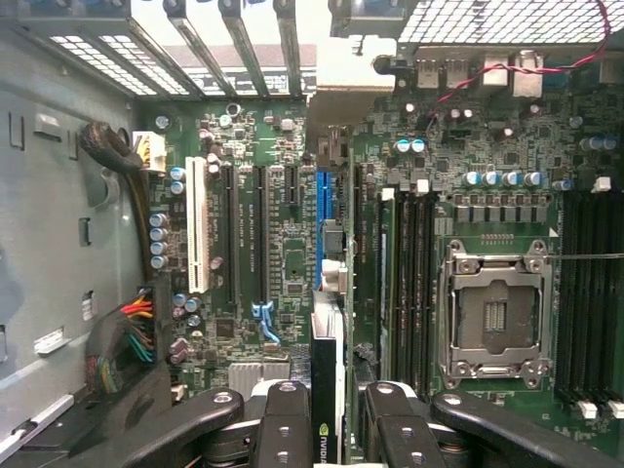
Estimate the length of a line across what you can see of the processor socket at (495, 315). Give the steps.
Actual size: about 8.3 cm
Endpoints: (495, 255), (495, 377)
Apparent size = 377 - 255 = 122 px
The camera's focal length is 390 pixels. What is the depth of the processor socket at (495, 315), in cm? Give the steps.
Distance = focal length * actual size / apparent size = 390 * 8.3 / 122 = 26.5 cm
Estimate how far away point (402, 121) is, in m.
0.249
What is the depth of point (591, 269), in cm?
25.5
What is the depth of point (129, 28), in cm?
14.8
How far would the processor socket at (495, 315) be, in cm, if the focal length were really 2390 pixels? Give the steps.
Distance = focal length * actual size / apparent size = 2390 * 8.3 / 122 = 162.6 cm
